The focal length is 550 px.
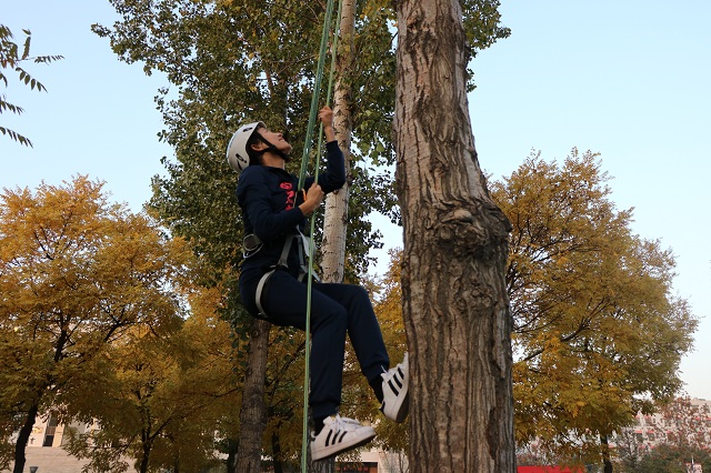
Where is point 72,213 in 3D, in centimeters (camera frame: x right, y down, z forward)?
(-847, -68, 1644)

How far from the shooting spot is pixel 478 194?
2.61 m

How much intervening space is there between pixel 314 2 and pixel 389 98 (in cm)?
252

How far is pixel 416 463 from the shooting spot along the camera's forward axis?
7.16ft

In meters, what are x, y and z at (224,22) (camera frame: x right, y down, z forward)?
(-2.90, -4.74, 12.17)

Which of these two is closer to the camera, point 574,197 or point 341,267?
point 341,267

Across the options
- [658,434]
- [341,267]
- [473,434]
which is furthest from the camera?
[658,434]

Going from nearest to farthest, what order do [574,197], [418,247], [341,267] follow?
[418,247] < [341,267] < [574,197]

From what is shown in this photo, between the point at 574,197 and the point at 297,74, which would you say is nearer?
the point at 297,74

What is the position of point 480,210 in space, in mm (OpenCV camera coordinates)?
(582, -122, 2557)

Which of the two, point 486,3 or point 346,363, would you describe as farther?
point 346,363

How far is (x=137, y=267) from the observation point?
52.0ft

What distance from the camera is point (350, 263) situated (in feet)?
45.1

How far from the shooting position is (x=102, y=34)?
1306 cm

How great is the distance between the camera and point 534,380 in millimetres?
13148

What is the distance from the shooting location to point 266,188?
3.26 metres

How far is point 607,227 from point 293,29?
36.7 feet

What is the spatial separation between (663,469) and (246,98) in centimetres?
2563

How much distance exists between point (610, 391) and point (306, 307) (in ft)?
39.1

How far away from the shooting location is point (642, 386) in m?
18.5

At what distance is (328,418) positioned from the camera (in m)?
2.86

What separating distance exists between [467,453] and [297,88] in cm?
1191

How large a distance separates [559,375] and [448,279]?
39.5ft
